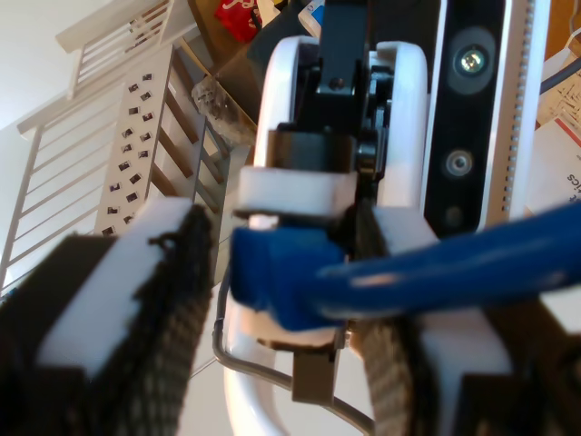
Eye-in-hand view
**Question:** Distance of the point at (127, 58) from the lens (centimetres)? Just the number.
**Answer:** 431.2

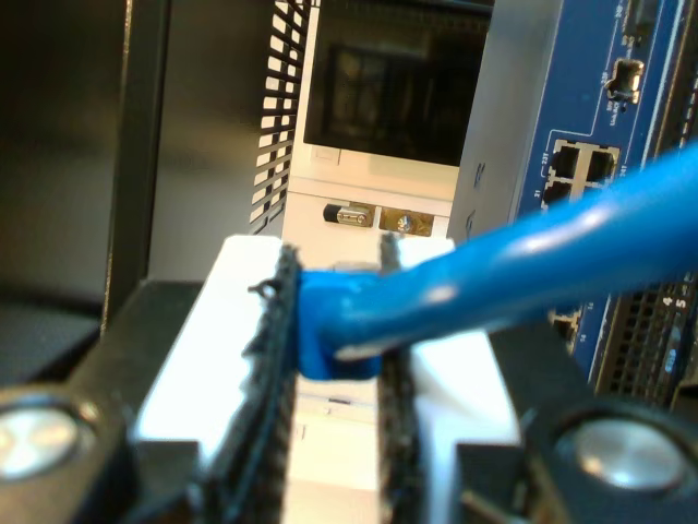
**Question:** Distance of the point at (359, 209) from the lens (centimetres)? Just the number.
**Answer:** 264.4

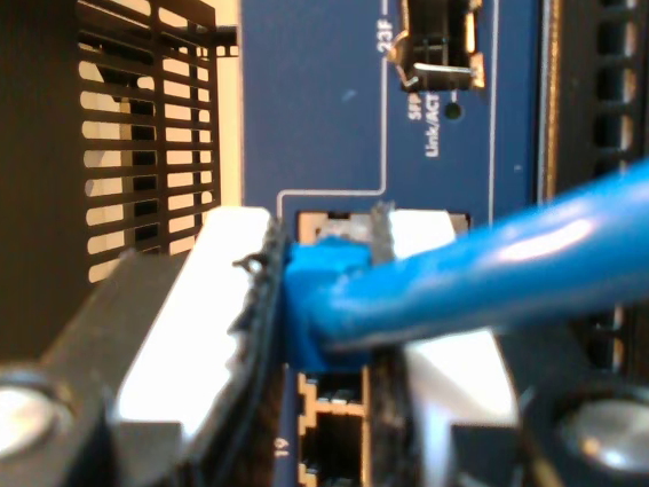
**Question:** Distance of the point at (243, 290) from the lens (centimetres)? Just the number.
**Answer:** 8.4

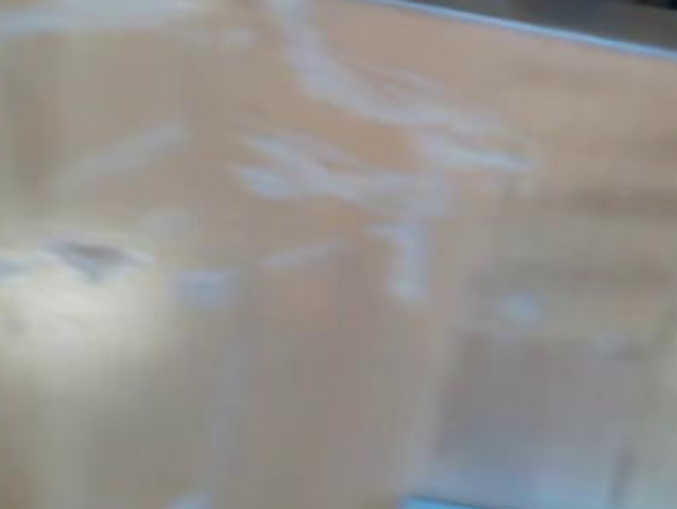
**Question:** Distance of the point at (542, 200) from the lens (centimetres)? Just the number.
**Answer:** 22.4

